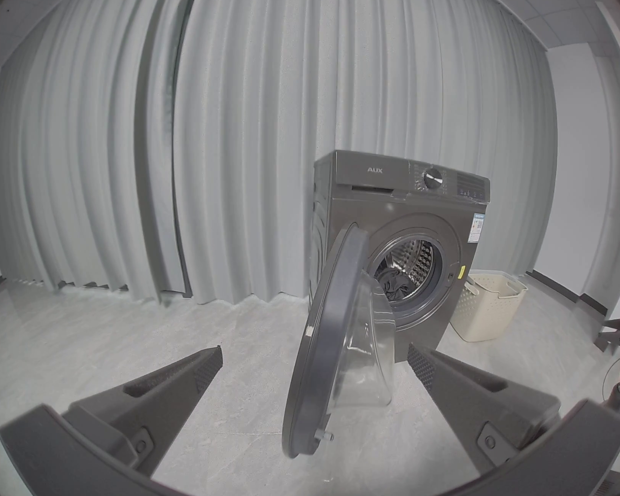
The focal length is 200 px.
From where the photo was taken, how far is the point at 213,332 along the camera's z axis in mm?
954

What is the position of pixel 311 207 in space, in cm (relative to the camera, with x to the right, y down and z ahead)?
(0.7, -22.0, 104.8)

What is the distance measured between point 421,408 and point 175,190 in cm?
152.5

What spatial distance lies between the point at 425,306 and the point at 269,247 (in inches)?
33.41

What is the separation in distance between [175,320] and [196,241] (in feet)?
1.627

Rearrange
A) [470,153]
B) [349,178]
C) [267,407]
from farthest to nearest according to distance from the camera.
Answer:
1. [470,153]
2. [267,407]
3. [349,178]

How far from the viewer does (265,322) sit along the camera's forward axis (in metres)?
1.073

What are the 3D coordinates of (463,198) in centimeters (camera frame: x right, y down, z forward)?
(50.2, -16.4, 53.7)

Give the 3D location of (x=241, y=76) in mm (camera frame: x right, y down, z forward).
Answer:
(-352, -885, 784)

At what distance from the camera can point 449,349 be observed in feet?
2.796

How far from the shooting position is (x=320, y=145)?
95.8 cm

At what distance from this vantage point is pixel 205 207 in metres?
0.988

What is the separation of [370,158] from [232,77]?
2.868 feet

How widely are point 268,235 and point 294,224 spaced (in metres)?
0.160

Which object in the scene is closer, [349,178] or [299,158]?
[349,178]

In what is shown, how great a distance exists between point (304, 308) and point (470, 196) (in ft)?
3.419

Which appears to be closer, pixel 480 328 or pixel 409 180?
pixel 409 180

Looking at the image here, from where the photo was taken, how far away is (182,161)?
33.45 inches

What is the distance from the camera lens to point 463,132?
3.217 ft

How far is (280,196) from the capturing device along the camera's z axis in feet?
3.451

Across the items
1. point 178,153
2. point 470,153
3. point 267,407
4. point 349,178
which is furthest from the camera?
point 470,153

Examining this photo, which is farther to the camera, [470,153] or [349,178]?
[470,153]

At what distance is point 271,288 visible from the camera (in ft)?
4.020
